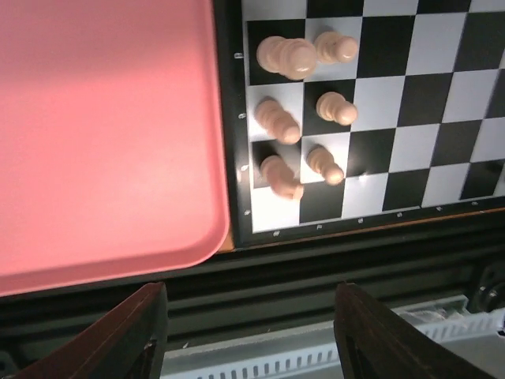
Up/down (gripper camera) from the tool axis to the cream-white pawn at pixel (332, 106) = up
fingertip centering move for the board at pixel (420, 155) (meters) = 0.114 to the right; 0.006 up
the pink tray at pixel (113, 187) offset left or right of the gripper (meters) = 0.086 to the left
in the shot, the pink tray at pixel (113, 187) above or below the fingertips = above
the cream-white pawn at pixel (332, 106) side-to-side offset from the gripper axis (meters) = 0.043 to the right
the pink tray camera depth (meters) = 0.191
